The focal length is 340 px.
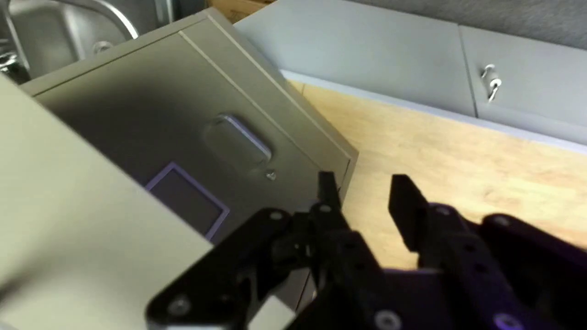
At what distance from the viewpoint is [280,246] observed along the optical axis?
11.8 cm

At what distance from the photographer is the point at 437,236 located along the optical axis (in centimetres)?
11.4

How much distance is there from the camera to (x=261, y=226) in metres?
0.119

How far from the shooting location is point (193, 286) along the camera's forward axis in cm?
9.0

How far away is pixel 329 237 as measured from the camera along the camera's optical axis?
103mm

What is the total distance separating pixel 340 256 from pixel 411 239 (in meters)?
0.064

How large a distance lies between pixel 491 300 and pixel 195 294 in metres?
0.070

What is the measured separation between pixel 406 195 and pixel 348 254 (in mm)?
70

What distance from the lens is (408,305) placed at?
3.30 inches

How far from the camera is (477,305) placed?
0.073m

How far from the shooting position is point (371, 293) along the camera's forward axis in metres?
0.077

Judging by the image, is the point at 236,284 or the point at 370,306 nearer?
the point at 370,306

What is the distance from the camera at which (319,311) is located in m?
0.083

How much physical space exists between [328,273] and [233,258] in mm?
29

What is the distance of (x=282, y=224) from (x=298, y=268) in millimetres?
17

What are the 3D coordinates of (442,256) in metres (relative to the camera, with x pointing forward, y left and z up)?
(0.105, -0.046, -0.028)

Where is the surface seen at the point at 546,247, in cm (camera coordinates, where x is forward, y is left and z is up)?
(10.4, -7.8, -2.5)

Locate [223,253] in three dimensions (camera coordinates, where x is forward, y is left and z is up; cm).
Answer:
(10.4, 2.2, -2.7)

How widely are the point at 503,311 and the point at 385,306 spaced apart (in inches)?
0.96
